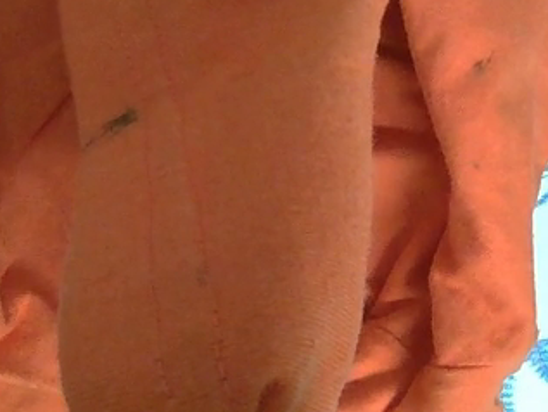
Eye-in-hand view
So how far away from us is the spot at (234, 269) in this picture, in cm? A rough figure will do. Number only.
9

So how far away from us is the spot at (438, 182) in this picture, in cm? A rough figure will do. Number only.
19

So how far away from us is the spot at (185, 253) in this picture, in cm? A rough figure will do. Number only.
10

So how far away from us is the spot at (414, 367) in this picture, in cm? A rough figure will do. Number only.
19

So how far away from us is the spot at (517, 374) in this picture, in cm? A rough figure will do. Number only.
22

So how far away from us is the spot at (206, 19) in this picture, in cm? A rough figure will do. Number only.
14

